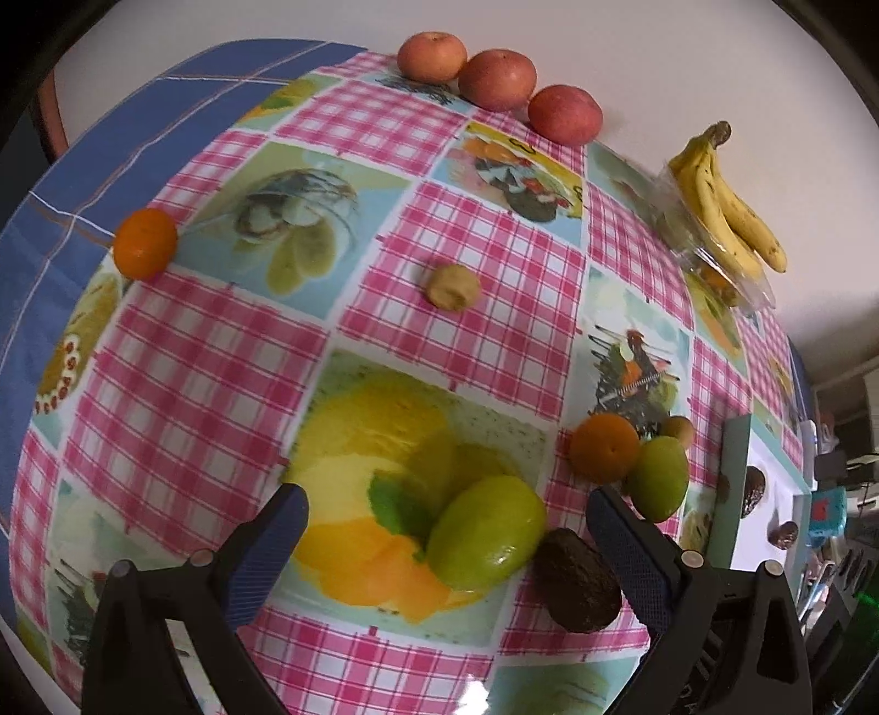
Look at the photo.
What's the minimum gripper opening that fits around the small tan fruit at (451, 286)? Maybe 2.7 cm.
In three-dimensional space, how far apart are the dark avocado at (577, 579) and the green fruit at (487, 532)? About 5.6 cm.
